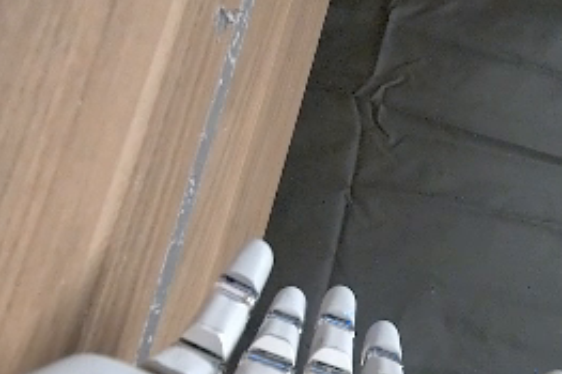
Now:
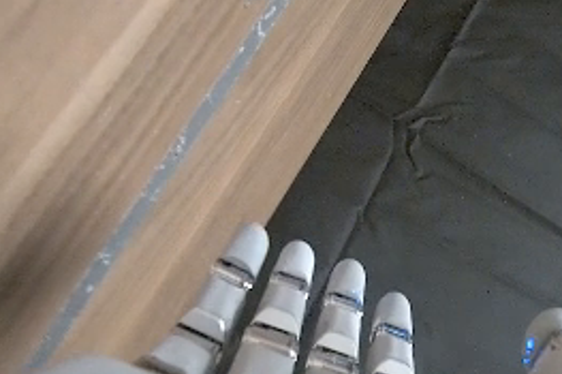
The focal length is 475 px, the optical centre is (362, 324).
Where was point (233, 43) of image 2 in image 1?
[213, 80]
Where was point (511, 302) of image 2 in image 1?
[510, 233]
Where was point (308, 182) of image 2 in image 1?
[291, 182]
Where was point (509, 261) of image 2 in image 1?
[498, 197]
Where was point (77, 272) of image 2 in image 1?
[138, 329]
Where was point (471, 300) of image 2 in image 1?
[471, 244]
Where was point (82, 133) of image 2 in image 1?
[123, 207]
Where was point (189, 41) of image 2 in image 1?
[182, 94]
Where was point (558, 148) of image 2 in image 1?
[517, 74]
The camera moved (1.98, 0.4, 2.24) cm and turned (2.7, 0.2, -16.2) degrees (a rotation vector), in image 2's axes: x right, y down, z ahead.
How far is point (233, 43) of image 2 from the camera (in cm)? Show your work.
In image 1: (213, 80)
Lens distortion: small, but non-square pixels can throw off triangulation
Estimated depth ≈ 24.6 cm
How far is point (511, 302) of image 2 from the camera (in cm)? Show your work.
In image 1: (510, 233)
Lens distortion: small, but non-square pixels can throw off triangulation
Estimated depth ≈ 58.1 cm
